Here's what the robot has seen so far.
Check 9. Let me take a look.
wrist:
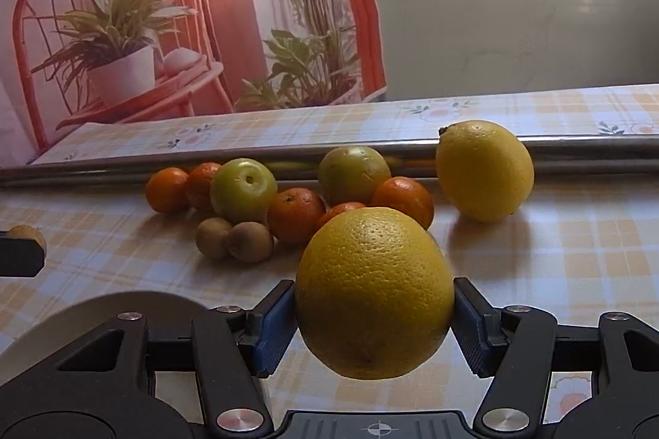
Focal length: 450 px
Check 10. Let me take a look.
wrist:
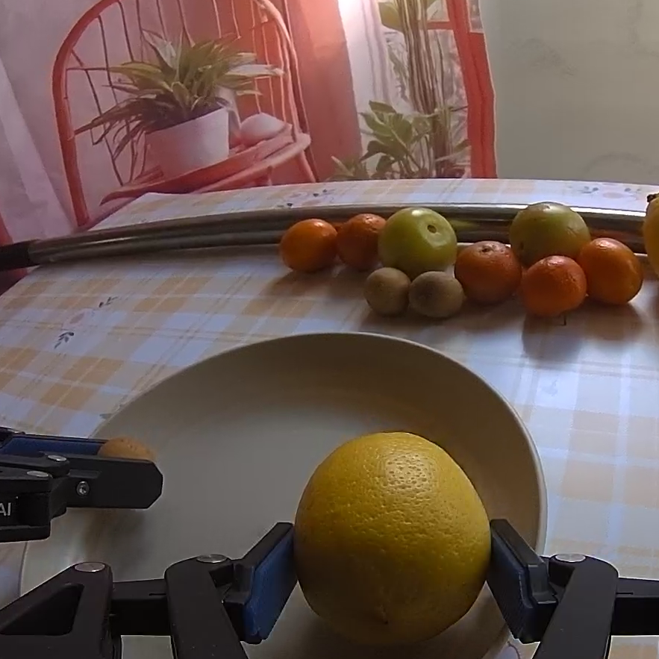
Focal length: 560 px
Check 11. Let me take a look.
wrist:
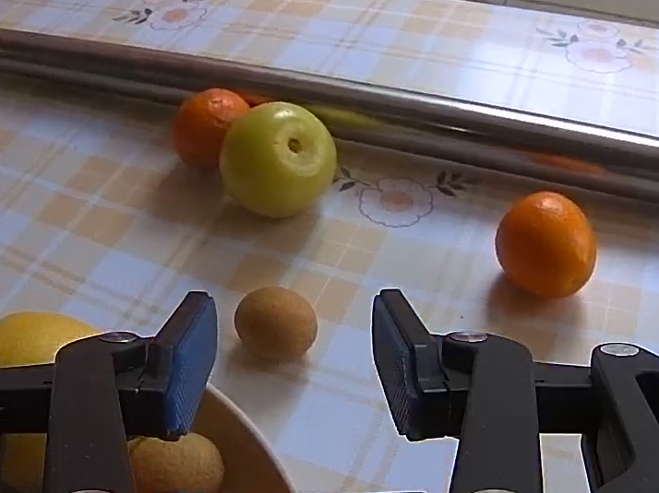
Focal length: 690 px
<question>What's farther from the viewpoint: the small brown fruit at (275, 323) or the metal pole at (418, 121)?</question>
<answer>The metal pole.</answer>
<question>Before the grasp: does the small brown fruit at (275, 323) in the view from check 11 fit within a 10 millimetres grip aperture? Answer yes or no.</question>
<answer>No.</answer>
